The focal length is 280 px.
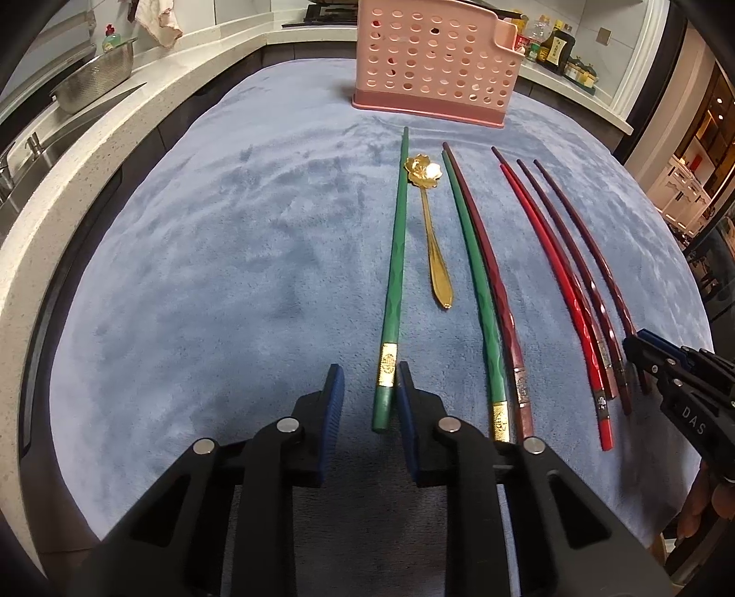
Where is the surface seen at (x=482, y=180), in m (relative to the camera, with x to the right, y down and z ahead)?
(0.092, -0.095, 0.201)

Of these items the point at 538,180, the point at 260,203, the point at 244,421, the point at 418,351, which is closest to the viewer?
the point at 244,421

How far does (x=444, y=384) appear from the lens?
0.12m

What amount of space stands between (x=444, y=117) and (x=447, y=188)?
0.14 metres

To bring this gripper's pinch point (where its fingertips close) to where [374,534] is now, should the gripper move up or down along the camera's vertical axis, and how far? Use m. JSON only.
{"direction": "down", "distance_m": 0.064}

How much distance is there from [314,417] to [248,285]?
81 mm

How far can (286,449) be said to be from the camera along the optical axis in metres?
0.07

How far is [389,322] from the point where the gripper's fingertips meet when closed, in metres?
0.03

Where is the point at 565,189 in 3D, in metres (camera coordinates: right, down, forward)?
(0.194, -0.106, 0.213)

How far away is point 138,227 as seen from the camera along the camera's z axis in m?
0.15

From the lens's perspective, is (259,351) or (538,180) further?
(538,180)

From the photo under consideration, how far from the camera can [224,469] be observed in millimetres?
61

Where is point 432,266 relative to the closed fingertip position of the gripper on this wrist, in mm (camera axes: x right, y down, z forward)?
(36, -52, 22)

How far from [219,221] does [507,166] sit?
238 millimetres

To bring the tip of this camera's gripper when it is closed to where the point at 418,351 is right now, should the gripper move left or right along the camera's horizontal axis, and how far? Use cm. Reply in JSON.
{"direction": "right", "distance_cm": 2.4}

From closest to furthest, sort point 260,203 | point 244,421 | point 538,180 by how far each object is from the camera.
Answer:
point 244,421, point 260,203, point 538,180

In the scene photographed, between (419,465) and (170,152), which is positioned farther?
(170,152)

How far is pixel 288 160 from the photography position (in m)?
0.19

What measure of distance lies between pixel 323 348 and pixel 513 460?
9.1 centimetres

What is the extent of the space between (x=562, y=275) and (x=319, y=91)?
0.34 m

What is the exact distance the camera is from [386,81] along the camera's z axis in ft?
0.76

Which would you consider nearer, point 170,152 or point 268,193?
point 268,193

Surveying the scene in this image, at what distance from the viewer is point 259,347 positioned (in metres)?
0.12

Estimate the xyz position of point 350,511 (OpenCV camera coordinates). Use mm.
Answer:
(-7, 88, 92)

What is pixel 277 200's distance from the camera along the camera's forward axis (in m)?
0.17

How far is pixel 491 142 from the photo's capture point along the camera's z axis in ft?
0.79

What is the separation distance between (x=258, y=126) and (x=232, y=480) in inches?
11.22
